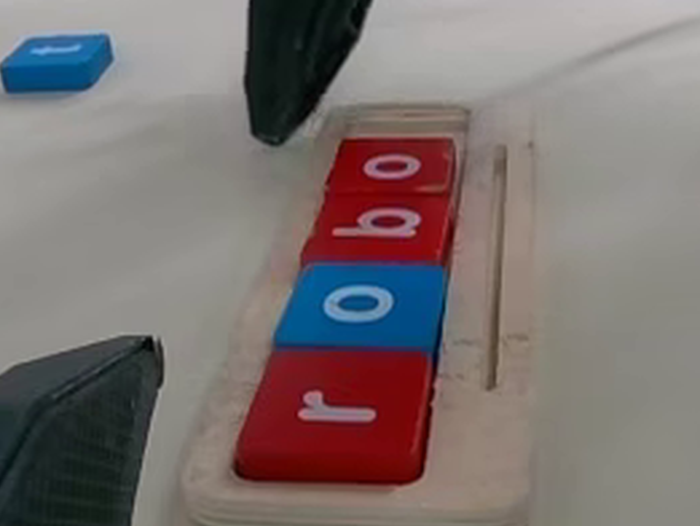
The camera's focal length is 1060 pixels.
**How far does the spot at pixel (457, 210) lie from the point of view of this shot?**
About 29.0 centimetres from the camera.

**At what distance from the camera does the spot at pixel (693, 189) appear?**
Approximately 30.0 centimetres.

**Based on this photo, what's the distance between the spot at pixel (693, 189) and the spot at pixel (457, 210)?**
Looks like 7.2 centimetres.

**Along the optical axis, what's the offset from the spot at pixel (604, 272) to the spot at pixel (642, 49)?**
That's about 11.9 centimetres.

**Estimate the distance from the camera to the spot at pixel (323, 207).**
Its depth is about 28.2 centimetres.

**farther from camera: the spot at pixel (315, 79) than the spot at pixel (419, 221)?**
yes

